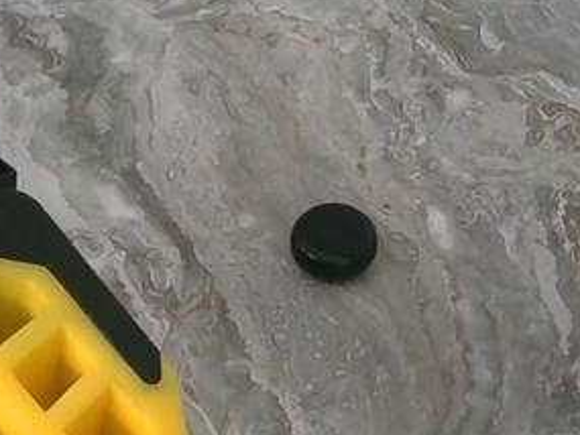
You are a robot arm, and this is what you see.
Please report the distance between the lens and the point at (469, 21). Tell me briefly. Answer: Roughly 59.3 cm from the viewpoint.
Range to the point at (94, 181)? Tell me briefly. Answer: Maybe 50.0 cm.
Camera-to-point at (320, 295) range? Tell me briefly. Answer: 44.5 cm, roughly.
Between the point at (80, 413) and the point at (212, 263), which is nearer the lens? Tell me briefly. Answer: Going with the point at (80, 413).
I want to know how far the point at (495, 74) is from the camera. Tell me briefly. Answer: Roughly 55.6 cm.
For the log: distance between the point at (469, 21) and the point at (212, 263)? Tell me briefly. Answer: About 27.9 cm apart.
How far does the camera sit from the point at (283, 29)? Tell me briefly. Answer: About 59.0 cm from the camera.
